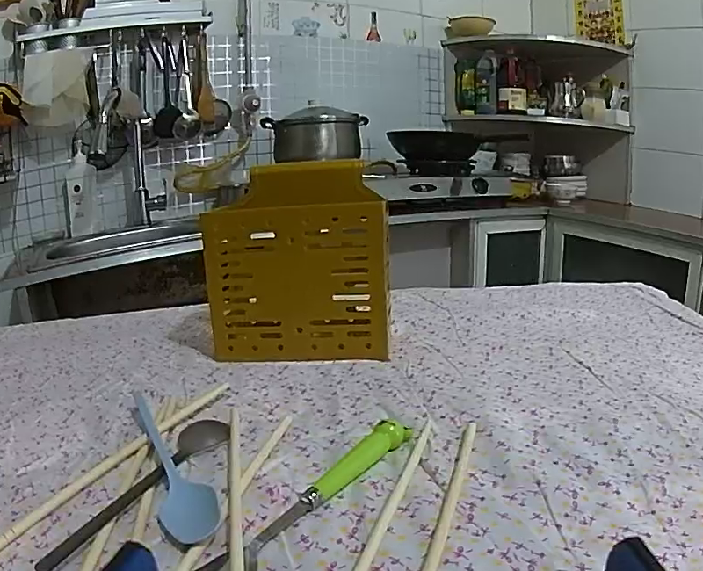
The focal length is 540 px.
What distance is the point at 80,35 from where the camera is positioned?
4.290 ft

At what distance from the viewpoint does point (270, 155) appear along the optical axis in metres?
1.756

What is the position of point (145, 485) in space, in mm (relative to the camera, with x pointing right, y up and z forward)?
(-114, -104, 264)

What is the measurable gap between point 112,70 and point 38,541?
153.9 centimetres

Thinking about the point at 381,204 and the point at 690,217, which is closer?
the point at 381,204

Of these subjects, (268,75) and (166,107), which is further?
(268,75)

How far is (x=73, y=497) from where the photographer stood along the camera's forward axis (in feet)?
0.857

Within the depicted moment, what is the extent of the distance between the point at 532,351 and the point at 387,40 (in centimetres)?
175.5

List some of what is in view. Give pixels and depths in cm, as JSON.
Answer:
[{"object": "light blue spoon", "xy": [184, 502], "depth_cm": 24.8}, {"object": "yellow slotted utensil holder", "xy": [300, 276], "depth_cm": 43.5}, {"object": "green handle", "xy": [358, 458], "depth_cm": 28.2}, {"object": "dark metal spoon", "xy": [132, 495], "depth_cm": 25.5}, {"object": "floral tablecloth", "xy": [685, 440], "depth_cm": 27.8}]

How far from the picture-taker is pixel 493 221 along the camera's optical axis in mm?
1533

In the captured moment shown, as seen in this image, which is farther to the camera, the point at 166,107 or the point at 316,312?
the point at 166,107

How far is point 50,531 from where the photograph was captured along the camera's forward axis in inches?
9.11

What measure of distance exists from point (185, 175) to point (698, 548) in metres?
1.597

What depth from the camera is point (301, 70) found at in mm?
1757

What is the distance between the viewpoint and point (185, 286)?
1205 millimetres

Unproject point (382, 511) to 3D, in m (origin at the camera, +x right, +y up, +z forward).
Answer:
(0.014, -0.106, 0.239)

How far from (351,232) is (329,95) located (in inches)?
60.59

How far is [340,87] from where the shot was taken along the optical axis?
1842 millimetres
